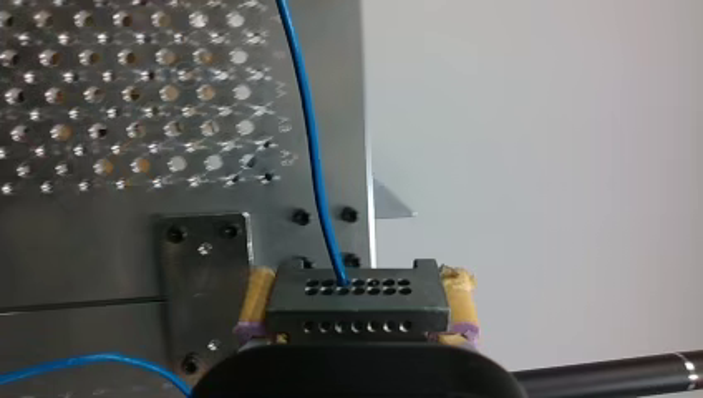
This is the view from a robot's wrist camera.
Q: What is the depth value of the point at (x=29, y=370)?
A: 11 inches
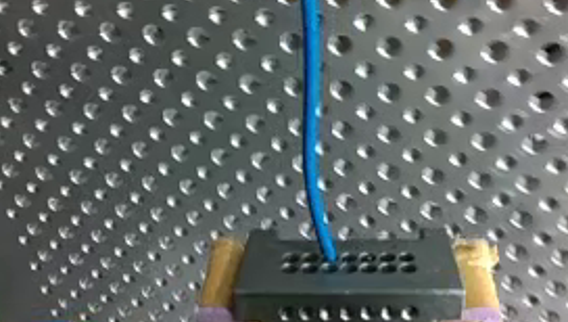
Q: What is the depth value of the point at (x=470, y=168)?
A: 10 inches
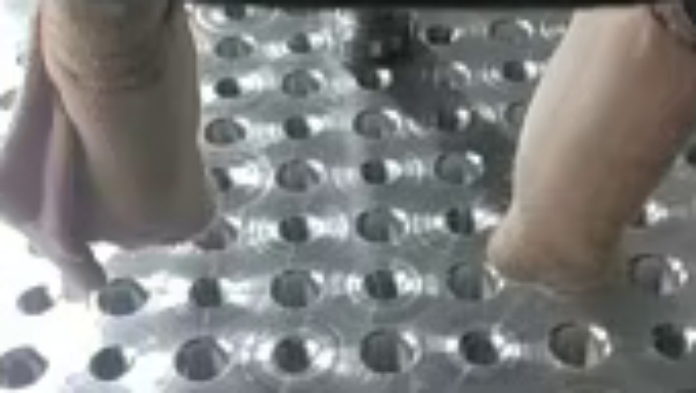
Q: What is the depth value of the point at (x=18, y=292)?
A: 8 inches
